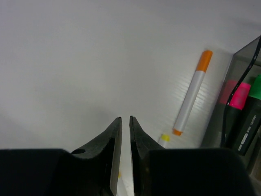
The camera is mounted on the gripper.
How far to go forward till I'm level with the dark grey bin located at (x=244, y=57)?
roughly 8.2 centimetres
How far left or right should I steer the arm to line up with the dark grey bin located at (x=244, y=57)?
right 14.3 centimetres
